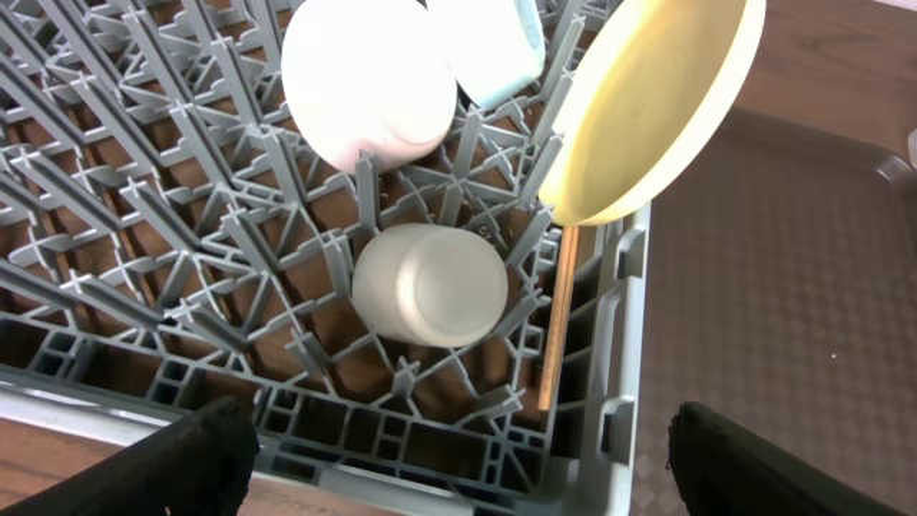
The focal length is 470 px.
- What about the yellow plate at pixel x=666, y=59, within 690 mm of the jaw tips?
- yes
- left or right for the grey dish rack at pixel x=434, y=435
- left
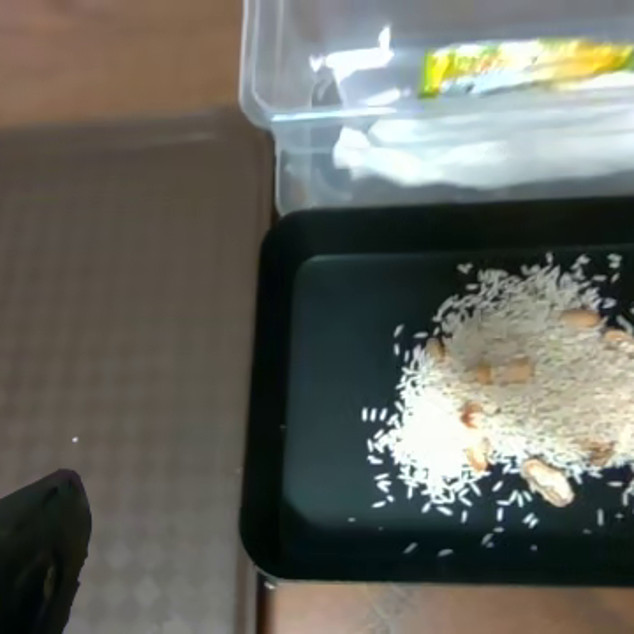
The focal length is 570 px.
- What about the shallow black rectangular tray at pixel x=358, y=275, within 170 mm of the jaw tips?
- no
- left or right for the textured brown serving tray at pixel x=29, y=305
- left
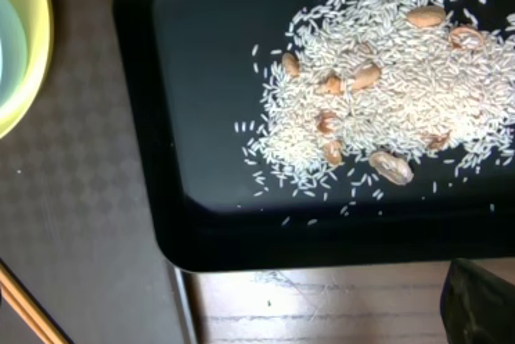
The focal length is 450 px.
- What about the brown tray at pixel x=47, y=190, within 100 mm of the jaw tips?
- no
